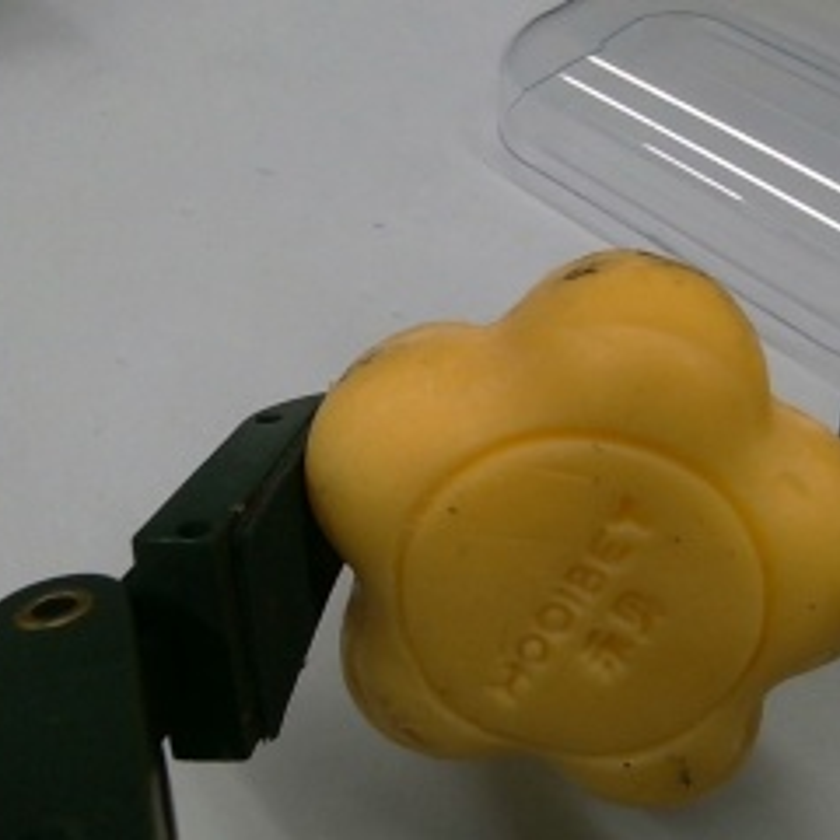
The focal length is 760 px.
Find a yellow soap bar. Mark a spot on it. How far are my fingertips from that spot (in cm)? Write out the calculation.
Where the fingertips would meet: at (579, 478), depth ≈ 11.2 cm
Yellow soap bar: at (607, 526), depth ≈ 7.0 cm
Forward = object depth − fingertip depth = 7.0 − 11.2 = -4.2 cm
Right of the fingertips ≈ -0.1 cm
Down from the fingertips ≈ 0.1 cm
Total distance = √(forward² + right² + down²) = √((-4.2)² + (-0.1)² + 0.1²) = 4.2 cm
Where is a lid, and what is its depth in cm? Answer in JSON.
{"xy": [792, 138], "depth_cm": 20.7}
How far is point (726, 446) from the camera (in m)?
0.069
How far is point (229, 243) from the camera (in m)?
0.180
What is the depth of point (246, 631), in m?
0.068
